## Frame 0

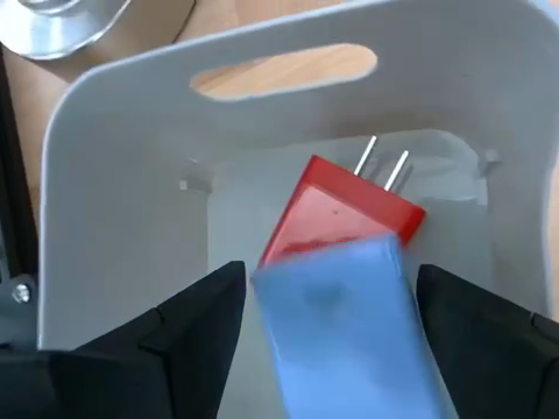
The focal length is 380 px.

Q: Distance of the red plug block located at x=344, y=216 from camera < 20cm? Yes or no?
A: yes
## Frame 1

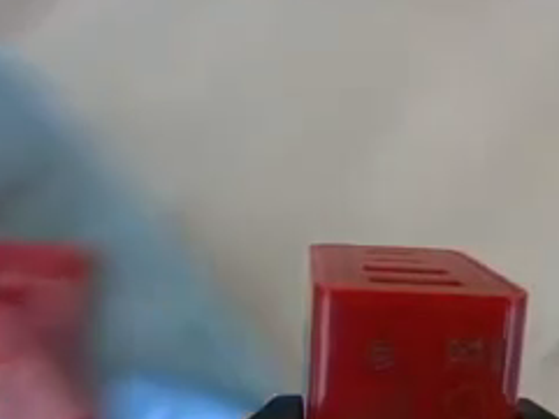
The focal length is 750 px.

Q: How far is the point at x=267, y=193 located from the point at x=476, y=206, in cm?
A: 7.6cm
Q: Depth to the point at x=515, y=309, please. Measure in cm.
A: 8.9cm
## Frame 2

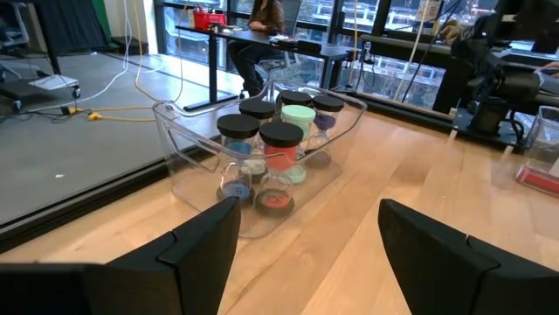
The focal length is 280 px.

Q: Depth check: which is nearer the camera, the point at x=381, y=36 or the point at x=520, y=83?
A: the point at x=520, y=83
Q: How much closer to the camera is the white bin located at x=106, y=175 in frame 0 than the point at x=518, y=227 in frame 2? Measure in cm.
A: 23.7cm
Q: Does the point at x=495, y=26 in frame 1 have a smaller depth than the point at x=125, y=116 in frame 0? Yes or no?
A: no
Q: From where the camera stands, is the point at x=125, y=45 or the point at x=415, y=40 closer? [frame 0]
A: the point at x=415, y=40
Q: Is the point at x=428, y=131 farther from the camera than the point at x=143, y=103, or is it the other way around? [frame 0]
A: the point at x=428, y=131
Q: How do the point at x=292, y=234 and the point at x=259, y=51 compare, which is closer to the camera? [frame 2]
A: the point at x=292, y=234
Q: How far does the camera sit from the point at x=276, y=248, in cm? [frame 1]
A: 27.3cm
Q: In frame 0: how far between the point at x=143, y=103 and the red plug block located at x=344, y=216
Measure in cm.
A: 7.6cm
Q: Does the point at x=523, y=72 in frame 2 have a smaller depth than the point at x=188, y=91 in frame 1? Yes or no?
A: no
